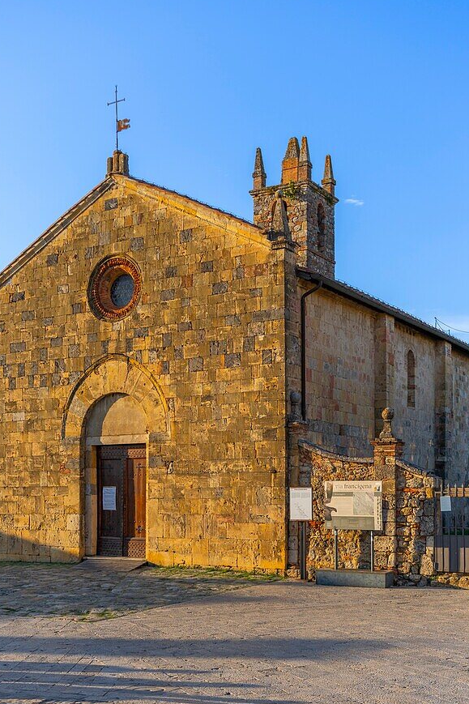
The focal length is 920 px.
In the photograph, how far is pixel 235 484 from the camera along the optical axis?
18112 millimetres

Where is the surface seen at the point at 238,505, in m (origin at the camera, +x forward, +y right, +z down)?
(18.00, 0.08, 3.02)

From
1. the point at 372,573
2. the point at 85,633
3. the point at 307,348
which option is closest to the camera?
the point at 85,633

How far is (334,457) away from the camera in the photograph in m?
16.9

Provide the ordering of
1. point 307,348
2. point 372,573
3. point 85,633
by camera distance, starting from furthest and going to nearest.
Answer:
1. point 307,348
2. point 372,573
3. point 85,633

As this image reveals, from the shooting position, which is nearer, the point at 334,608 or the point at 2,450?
the point at 334,608

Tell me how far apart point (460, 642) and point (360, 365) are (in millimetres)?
11292

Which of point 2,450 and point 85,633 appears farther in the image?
point 2,450

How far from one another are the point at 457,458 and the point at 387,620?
49.4 ft

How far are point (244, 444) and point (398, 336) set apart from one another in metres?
7.11

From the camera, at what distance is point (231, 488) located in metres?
18.2

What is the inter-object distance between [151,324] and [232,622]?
901 cm

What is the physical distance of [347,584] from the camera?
15.9m

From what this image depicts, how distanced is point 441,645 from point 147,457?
10326mm

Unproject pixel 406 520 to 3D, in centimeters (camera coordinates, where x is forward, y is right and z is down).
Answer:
(1598, 300, 294)

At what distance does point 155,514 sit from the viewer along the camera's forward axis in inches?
753

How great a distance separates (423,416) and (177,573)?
9.50 meters

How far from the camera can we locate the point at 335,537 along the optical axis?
16.3m

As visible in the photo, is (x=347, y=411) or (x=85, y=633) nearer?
(x=85, y=633)

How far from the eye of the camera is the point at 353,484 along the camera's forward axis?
16275mm

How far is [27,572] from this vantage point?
19083 mm

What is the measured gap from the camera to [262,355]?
712 inches

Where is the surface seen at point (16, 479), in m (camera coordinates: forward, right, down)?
(21.69, -5.20, 3.03)
